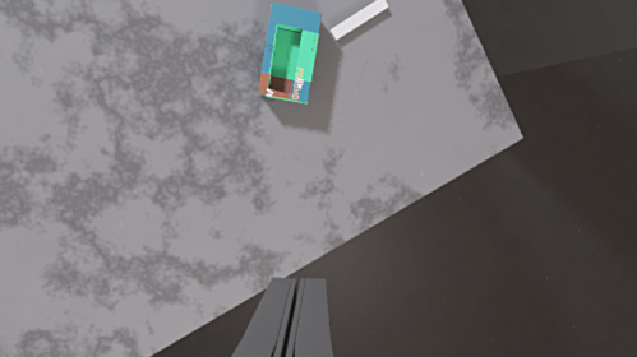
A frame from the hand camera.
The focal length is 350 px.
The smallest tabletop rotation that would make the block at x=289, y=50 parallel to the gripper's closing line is 81 degrees.
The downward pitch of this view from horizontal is 79 degrees.
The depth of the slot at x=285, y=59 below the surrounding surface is 0.6in.
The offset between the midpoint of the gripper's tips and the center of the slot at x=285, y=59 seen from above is 4.4in.
